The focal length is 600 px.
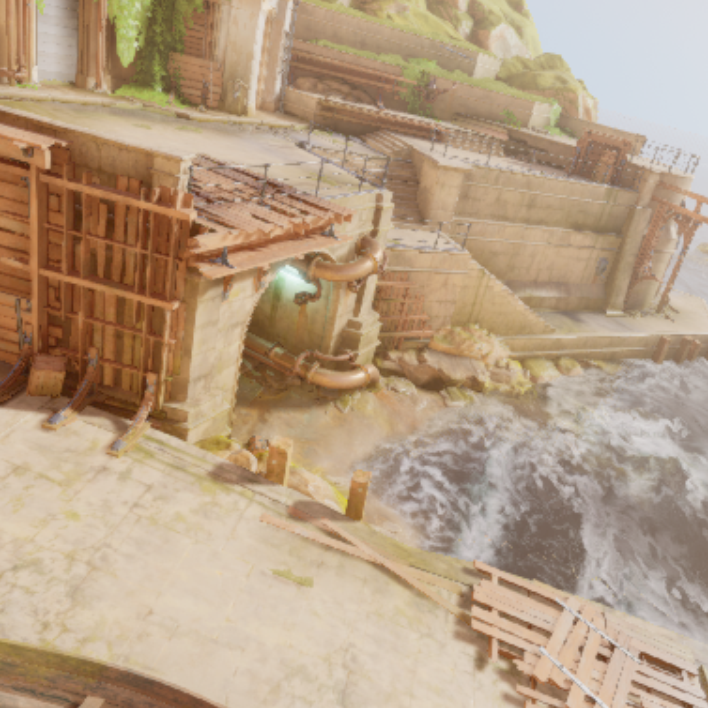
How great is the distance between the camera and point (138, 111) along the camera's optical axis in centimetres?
2013

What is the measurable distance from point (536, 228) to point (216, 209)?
631 inches

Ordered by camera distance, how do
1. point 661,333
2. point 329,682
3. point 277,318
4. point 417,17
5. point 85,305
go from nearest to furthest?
point 329,682
point 85,305
point 277,318
point 661,333
point 417,17

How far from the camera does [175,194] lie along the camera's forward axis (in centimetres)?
1120

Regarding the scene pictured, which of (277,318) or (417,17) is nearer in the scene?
(277,318)

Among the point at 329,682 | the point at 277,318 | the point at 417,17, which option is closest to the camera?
the point at 329,682

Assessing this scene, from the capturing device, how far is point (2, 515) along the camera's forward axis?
35.2ft

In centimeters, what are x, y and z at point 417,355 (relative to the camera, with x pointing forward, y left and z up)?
(2119, -236, 2)

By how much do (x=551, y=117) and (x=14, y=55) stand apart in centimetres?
2399

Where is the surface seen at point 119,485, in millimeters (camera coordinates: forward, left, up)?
(11913, 4151, -2310)

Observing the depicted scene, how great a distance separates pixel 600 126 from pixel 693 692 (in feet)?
91.8

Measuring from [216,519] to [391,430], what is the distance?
7.94m

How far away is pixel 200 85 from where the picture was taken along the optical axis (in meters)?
22.4

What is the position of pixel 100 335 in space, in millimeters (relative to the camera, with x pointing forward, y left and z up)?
(13193, 5066, 471)

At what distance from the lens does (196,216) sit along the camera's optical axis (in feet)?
37.9

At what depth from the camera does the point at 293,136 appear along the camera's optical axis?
22.6m

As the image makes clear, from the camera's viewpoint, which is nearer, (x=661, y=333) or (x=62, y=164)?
(x=62, y=164)

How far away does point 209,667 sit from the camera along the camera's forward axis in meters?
9.74

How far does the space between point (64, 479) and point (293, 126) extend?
55.3ft

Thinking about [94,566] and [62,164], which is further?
[62,164]

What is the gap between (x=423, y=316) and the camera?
68.8ft

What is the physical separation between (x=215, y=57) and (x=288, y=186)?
1013 cm

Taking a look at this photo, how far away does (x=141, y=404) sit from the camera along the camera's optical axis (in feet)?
43.3
